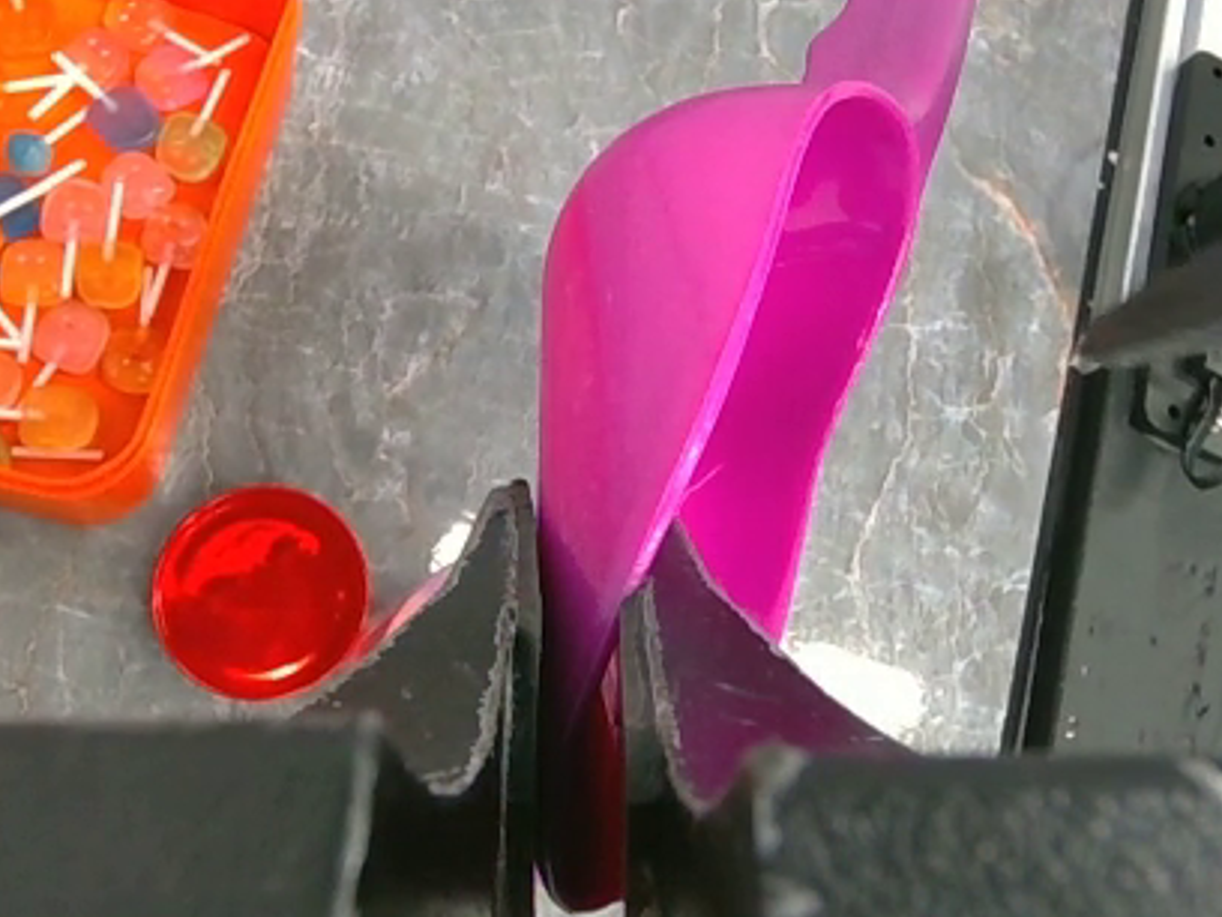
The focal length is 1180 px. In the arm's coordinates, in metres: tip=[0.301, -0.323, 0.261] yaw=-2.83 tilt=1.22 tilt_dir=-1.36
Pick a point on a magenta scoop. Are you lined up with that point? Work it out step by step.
Magenta scoop: at (726, 256)
Where the gripper would land if lowered vertically: (588, 513)
Offset right in the picture ~ 0.008 m
Offset up in the picture ~ 0.024 m
Picture right, in the arm's axes = (cos(yaw), sin(yaw)) = (cos(-2.83), sin(-2.83)) = (-0.952, -0.307)
Picture up, in the arm's axes = (-sin(yaw), cos(yaw)) = (0.307, -0.952)
Move = offset right * picture right + offset up * picture up = 0.008 * (-0.952, -0.307) + 0.024 * (0.307, -0.952) = (0.000, -0.025) m
Goal = tip + move = (0.301, -0.323) + (0.000, -0.025) = (0.301, -0.348) m
Length of the move = sqrt(0.000**2 + (-0.025)**2) = 0.025 m
Lined up (within 0.02 m)? 0.025 >= 0.02, so no
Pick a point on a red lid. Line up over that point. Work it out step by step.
Red lid: at (262, 585)
Where the gripper would land if lowered vertically: (588, 513)
Offset right in the picture ~ -0.042 m
Offset up in the picture ~ 0.024 m, ignoring height (the point only appears below the landing spot because of the viewpoint)
Picture right, in the arm's axes = (cos(yaw), sin(yaw)) = (cos(-2.83), sin(-2.83)) = (-0.952, -0.307)
Picture up, in the arm's axes = (-sin(yaw), cos(yaw)) = (0.307, -0.952)
Move = offset right * picture right + offset up * picture up = -0.042 * (-0.952, -0.307) + 0.024 * (0.307, -0.952) = (0.047, -0.010) m
Goal = tip + move = (0.301, -0.323) + (0.047, -0.010) = (0.348, -0.333) m
Length of the move = sqrt(0.047**2 + (-0.010)**2) = 0.048 m
Lined up before the move (within 0.02 m)? 0.048 >= 0.02, so no
